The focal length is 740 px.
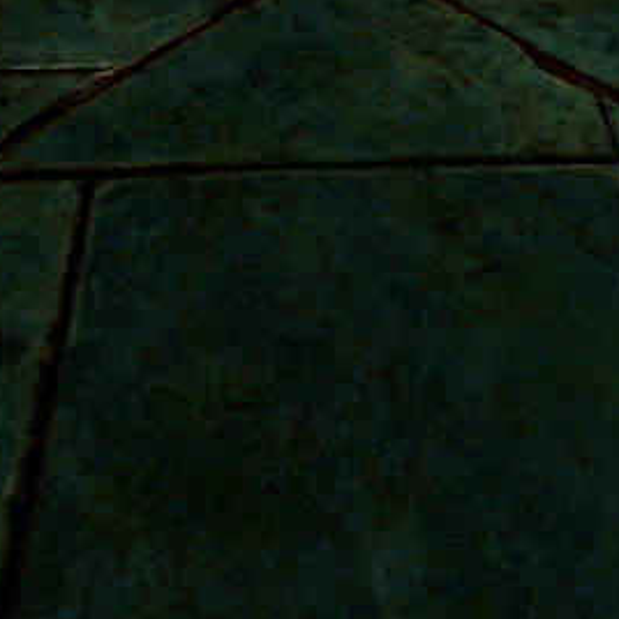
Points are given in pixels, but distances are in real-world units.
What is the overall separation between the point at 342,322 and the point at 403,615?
3.30ft

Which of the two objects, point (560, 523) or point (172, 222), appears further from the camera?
point (172, 222)

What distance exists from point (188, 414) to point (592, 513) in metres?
1.40

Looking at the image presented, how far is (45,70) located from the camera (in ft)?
12.0

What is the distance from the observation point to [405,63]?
3.52 metres

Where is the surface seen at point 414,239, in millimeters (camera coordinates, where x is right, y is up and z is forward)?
(441, 297, 2999)

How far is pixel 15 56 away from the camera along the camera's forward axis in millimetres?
3715

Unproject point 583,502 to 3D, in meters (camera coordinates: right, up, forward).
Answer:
(0.91, -0.63, 2.44)

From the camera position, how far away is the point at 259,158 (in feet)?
10.8

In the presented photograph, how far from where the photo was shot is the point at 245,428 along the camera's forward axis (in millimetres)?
2684

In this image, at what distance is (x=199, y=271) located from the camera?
301 cm

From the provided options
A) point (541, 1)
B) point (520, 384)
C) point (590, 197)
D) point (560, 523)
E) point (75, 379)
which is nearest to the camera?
point (560, 523)

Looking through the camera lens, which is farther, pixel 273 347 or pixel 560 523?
pixel 273 347

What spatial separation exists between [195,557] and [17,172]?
1.83 meters

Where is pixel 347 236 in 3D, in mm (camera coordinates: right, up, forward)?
(168, 309, 3034)

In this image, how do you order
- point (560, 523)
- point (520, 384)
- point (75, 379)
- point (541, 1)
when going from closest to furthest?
point (560, 523)
point (520, 384)
point (75, 379)
point (541, 1)

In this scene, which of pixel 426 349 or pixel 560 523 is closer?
pixel 560 523

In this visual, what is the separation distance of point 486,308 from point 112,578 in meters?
1.52

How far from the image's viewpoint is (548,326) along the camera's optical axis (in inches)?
108

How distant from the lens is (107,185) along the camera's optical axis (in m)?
3.27

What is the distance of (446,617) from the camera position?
2.33 metres

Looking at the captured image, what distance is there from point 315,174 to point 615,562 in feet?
6.18

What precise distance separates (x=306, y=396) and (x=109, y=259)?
38.9 inches
